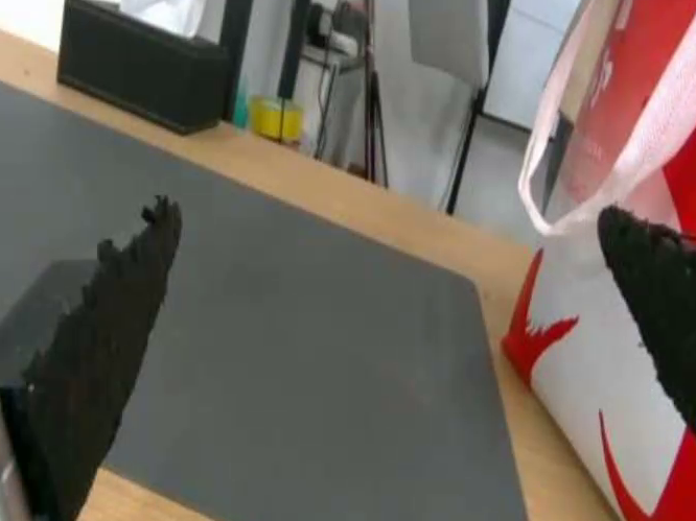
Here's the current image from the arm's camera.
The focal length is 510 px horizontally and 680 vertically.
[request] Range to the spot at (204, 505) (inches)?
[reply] Depth: 10.9 inches.
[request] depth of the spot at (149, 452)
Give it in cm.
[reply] Depth: 28.7 centimetres.
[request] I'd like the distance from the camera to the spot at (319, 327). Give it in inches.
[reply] Depth: 17.4 inches.
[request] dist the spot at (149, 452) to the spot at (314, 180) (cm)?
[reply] Approximately 47.7 centimetres.
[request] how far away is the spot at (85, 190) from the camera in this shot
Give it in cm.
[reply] Looks like 47.2 centimetres.
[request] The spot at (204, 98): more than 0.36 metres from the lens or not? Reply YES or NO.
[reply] YES
